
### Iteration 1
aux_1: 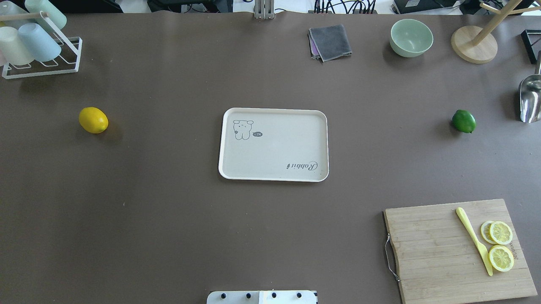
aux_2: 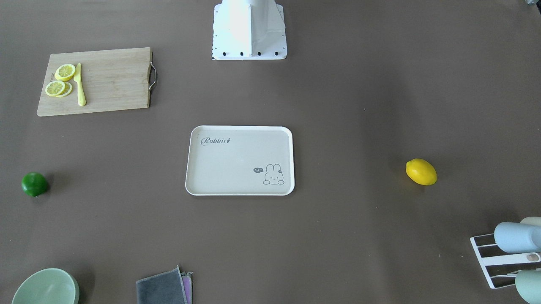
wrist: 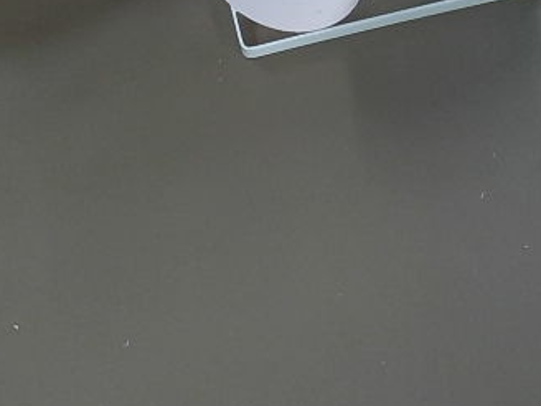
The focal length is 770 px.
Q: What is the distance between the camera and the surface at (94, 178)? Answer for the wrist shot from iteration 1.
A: Its depth is about 15.9 in.

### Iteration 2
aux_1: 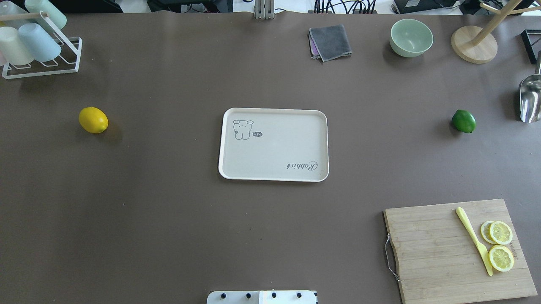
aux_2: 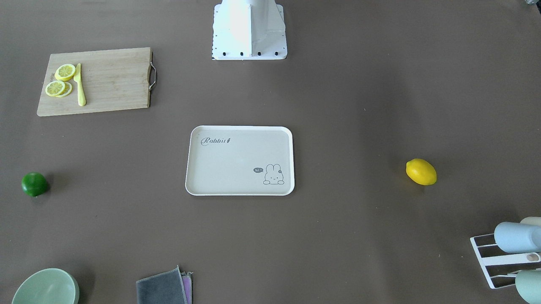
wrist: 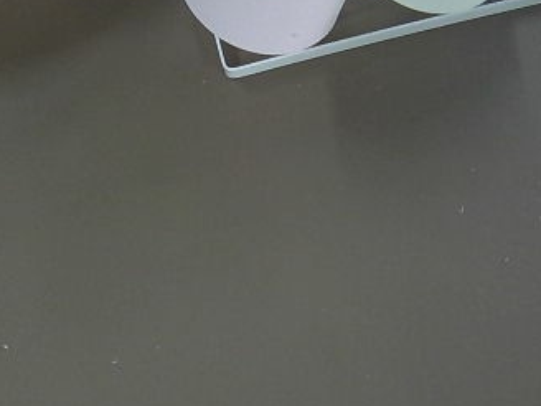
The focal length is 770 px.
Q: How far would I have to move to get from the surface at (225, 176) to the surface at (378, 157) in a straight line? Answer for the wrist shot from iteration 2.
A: Estimated: 3.3 in.
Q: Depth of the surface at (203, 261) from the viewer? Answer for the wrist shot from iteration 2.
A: Roughly 16.0 in.
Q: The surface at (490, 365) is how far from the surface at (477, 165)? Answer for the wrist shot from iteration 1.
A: Looks like 4.0 in.
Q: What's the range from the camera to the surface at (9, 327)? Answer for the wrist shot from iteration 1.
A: Somewhere near 15.6 in.
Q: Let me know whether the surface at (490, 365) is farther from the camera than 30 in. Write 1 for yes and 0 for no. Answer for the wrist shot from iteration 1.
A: 0
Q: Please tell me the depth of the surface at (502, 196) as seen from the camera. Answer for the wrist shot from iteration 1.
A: 15.7 in from the camera.
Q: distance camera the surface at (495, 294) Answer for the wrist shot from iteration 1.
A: It's roughly 15.4 in from the lens.
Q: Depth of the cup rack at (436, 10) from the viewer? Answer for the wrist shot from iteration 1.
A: Its depth is about 16.0 in.
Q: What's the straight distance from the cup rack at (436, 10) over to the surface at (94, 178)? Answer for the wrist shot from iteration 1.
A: 8.0 in or so.
